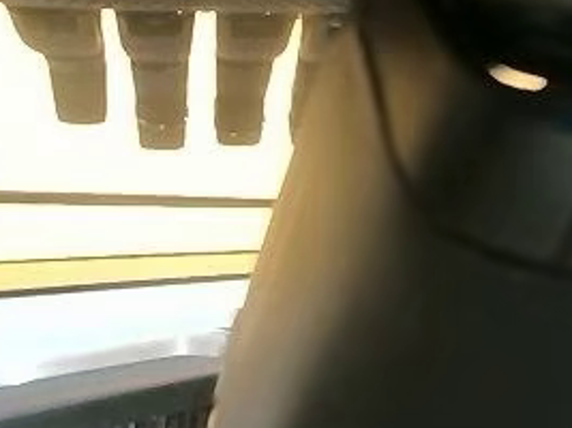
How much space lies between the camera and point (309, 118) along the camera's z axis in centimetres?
6.6

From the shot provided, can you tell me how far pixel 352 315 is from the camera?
6.2 centimetres

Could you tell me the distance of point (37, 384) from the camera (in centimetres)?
33.0

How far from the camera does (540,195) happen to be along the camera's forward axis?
5.1 cm

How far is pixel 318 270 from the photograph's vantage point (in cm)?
6.4

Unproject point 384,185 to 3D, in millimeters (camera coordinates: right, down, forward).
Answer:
(8, -2, 56)

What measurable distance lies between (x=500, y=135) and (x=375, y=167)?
0.011 meters

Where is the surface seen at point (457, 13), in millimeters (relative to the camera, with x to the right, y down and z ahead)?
(14, -16, 54)

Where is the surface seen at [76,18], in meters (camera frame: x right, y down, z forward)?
(-0.034, -0.031, 0.100)

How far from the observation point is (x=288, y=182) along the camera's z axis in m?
0.071

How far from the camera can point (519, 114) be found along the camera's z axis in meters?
0.048

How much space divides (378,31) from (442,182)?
14 mm

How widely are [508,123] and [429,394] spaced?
2.7 cm

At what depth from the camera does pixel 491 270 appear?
5.5 cm

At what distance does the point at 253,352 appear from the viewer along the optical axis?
7.6 cm
